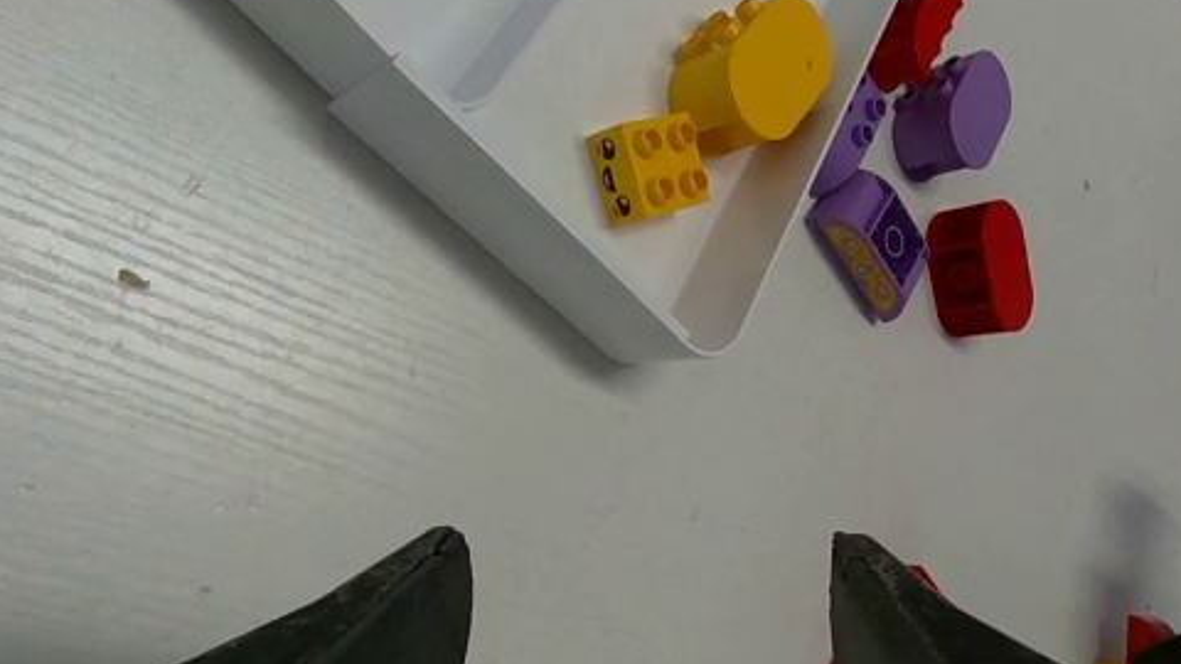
Turn the picture upside down. Is the red lego at <916, 30> now to the right or left of the yellow lego at <648, 170>?
left

If a flashlight at the red lego at <916, 30> were aimed straight at the yellow lego at <648, 170>, which way across the photo would its beam point, right or left?
left

